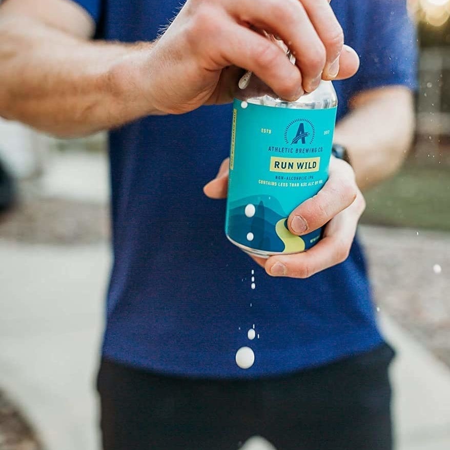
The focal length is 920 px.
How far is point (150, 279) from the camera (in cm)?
72.7
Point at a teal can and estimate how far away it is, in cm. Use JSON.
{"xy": [277, 167], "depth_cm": 57.7}
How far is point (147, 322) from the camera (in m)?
0.73
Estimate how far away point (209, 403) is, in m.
0.73
